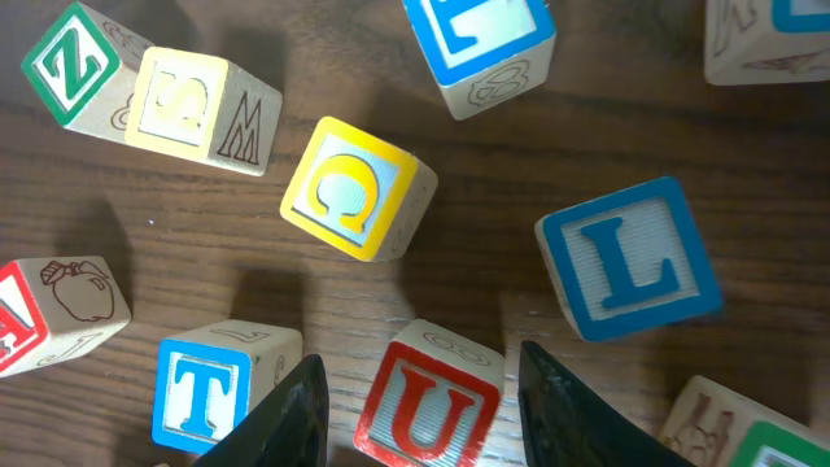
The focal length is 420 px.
Suppose the yellow cube at (202, 108) leans over sideways onto the block at (361, 187). Which side of the yellow cube at (202, 108) should be propped, left or right, camera's view? Answer: right
Sweeping sideways from the photo's centre, which direction gets you to the edge without ever passing the yellow cube at (202, 108), right or left? Answer: right
